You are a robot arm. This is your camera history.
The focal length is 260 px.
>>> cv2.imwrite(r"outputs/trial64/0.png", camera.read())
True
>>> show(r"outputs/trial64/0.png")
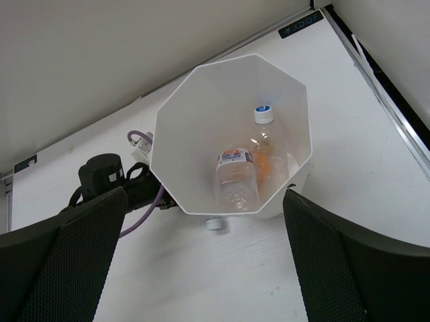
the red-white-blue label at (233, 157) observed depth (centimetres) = 45.8
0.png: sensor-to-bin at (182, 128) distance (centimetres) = 40.7
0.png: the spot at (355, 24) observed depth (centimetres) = 62.7
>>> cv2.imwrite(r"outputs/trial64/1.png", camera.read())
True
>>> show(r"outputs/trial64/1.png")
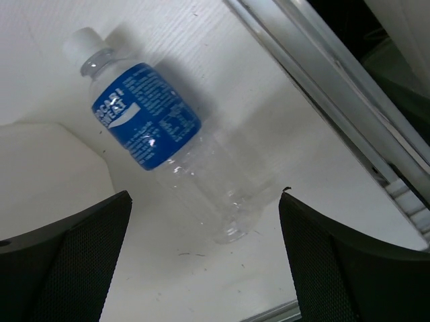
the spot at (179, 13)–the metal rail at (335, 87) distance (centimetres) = 14.3
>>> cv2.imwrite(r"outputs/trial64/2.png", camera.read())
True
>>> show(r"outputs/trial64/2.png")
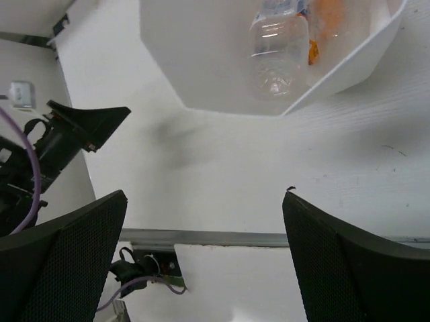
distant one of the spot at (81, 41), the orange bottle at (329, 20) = spot at (81, 41)
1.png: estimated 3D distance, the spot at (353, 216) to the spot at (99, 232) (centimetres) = 24.6
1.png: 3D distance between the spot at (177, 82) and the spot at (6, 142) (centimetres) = 15.3
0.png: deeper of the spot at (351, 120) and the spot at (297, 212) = spot at (351, 120)
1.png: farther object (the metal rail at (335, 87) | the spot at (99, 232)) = metal rail at (335, 87)
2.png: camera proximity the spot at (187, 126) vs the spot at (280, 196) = spot at (280, 196)
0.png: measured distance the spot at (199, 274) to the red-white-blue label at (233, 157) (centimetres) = 28.9
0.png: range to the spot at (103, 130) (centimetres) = 81.5
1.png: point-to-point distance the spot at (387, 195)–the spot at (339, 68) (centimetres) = 12.9
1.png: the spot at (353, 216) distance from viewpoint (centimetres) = 26.6
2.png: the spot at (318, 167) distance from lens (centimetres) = 45.3
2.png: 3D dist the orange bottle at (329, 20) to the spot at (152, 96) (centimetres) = 42.5
